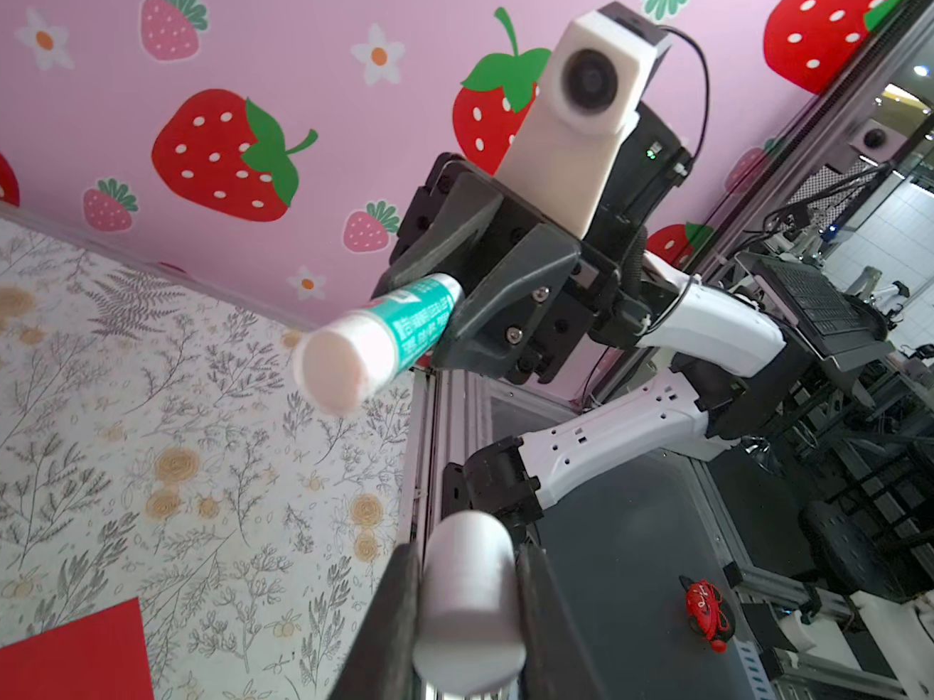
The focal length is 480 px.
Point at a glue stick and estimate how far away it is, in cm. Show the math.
Pixel: (352, 357)
Endpoints: (359, 309), (404, 369)
Size in the image = √((404 - 359)² + (369 - 309)²) = 75 px
True size ≈ 1.8 cm
Depth = focal length · true size / size in the image = 480 · 1.8 / 75 = 11.5 cm
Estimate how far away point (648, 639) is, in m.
0.585
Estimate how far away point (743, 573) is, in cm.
73.4
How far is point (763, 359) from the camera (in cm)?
46.8
